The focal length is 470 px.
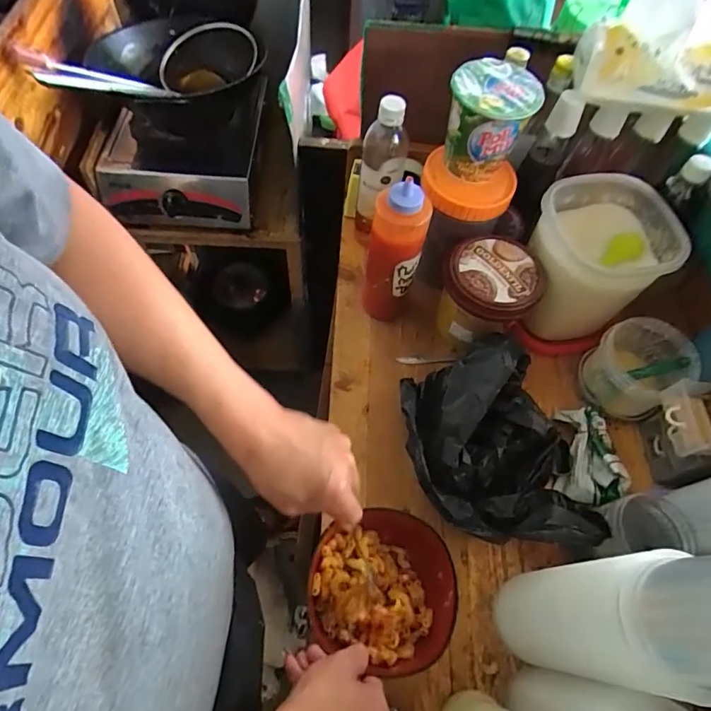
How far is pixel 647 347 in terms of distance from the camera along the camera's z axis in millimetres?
656

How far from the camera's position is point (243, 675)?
0.42 meters

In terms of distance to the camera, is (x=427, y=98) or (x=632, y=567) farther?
(x=427, y=98)

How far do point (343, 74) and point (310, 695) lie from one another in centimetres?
89.5

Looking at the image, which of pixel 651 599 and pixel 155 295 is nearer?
pixel 651 599

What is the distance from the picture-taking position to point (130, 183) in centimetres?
86.9

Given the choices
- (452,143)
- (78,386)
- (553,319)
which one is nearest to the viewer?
(78,386)

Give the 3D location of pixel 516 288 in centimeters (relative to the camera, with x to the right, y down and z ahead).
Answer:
(20.5, -8.6, 59.4)

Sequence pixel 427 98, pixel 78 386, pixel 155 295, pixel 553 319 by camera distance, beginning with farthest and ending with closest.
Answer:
pixel 427 98 > pixel 553 319 > pixel 155 295 > pixel 78 386

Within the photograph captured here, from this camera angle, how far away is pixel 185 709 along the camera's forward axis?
0.932ft

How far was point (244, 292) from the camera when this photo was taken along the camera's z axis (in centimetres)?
152.2

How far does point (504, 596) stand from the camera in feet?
1.69

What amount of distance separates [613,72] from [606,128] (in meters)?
0.08

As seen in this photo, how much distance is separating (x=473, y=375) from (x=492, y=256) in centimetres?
17.4

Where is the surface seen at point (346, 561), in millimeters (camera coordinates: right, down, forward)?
(-10, 227, 515)

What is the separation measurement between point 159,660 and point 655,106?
69.8 centimetres

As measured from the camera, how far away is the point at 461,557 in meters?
0.56

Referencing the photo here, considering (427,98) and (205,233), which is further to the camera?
(205,233)

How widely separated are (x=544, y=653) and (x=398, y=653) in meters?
0.14

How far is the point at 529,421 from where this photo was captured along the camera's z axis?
55.2 cm

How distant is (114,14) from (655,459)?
1.33 metres

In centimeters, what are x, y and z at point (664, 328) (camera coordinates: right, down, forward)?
(41.0, -3.6, 62.1)

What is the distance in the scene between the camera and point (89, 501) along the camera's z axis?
0.22 m
